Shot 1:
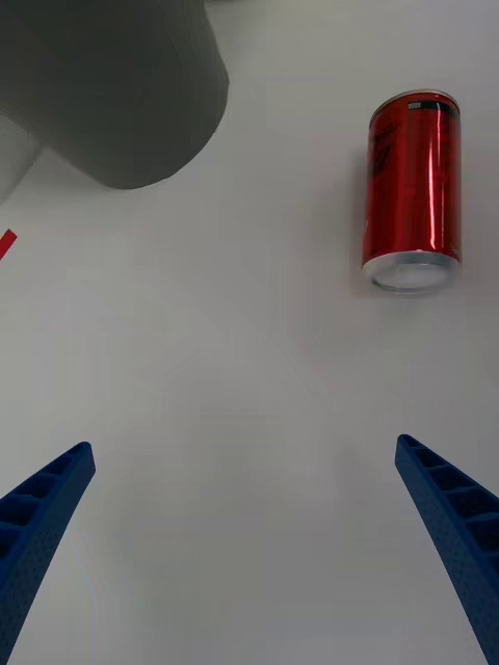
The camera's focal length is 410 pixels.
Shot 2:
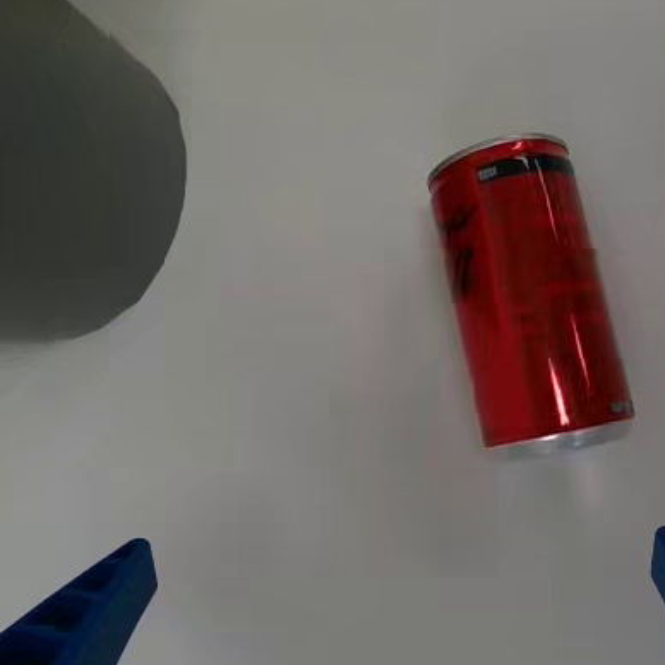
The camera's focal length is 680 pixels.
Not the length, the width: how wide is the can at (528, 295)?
50 millimetres
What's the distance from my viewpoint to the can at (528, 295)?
218 millimetres
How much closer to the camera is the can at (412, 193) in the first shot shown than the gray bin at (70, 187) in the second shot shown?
44 millimetres
